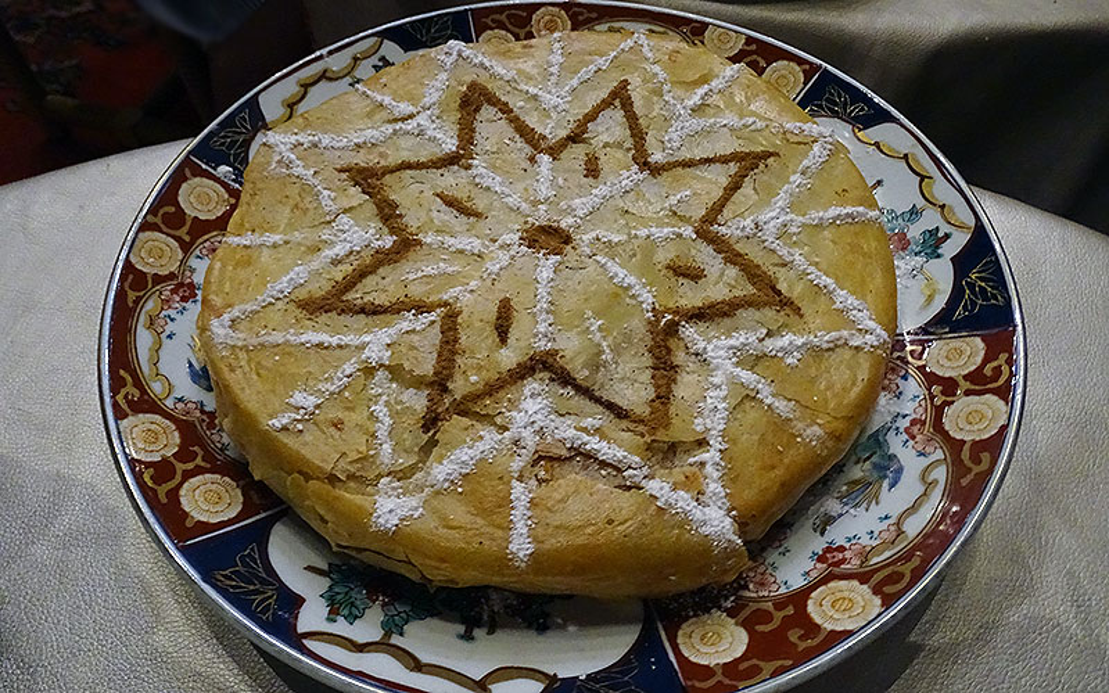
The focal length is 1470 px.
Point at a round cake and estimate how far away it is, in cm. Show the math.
Position in the image: (549, 315)
Edge pixels: (200, 331), (893, 293)
Size in pixels = √((893 - 200)² + (331 - 293)²) = 694 px
Actual size ≈ 28.0 cm
Depth = focal length · actual size / size in pixels = 1470 · 28.0 / 694 = 59.3 cm
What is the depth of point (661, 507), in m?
0.542
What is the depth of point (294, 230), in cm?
61.9
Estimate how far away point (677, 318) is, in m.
0.588
